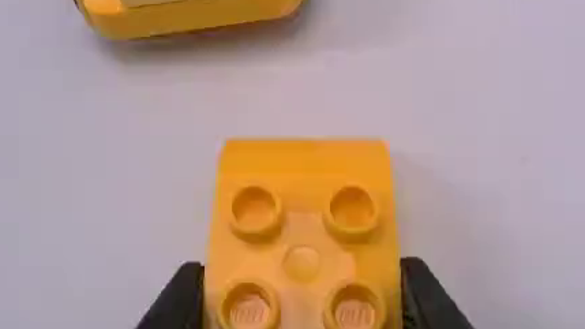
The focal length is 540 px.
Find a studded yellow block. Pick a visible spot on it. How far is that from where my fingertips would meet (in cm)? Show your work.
Where the fingertips would meet: pixel (308, 294), depth ~ 9.5 cm
Studded yellow block: pixel (300, 322), depth ~ 8.0 cm
Forward = object depth - fingertip depth = 8.0 - 9.5 = -1.5 cm
Right of the fingertips ~ -0.1 cm
Down from the fingertips ~ -0.1 cm
Total distance = sqrt(forward**2 + right**2 + down**2) = sqrt((-1.5)**2 + (-0.1)**2 + (-0.1)**2) = 1.5 cm
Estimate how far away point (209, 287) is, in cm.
8.3
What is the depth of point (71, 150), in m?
0.125
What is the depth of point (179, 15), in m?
0.127
